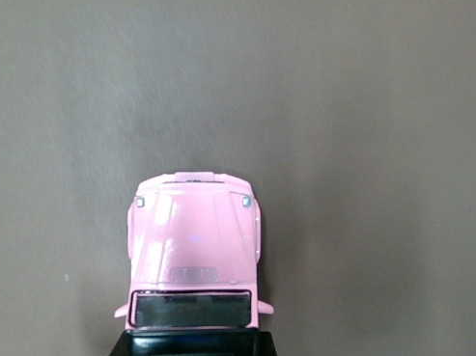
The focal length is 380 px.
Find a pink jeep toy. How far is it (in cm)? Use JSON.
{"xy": [193, 221], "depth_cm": 13.2}
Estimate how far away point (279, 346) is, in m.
0.167
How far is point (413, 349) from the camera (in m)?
0.167
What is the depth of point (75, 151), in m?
0.162
